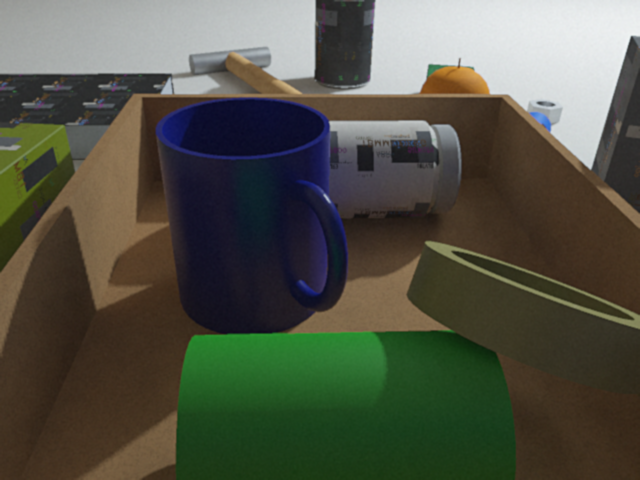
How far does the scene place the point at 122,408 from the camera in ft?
0.877

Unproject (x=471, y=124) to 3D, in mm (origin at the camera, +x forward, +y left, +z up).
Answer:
(462, -124, 95)

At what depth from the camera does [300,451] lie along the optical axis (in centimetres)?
18.2

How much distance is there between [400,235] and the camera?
0.406 metres

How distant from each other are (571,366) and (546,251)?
201 mm

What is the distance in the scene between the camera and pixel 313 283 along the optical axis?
317 millimetres

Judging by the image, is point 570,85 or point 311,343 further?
point 570,85

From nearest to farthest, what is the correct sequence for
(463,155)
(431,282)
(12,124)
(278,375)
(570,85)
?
(278,375)
(431,282)
(12,124)
(463,155)
(570,85)

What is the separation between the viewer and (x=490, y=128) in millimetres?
465

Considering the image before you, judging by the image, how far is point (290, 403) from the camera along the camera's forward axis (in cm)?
18.6

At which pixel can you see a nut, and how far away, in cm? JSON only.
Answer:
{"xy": [546, 109], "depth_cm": 60.9}

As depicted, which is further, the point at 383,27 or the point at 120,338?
the point at 383,27

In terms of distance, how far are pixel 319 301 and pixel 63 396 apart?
132mm

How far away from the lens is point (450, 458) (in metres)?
0.184

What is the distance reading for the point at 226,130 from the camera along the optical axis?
1.102ft

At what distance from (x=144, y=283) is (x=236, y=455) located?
194mm

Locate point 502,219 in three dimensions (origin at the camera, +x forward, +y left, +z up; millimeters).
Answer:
(428, -139, 16)

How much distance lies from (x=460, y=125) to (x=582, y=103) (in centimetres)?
30.5
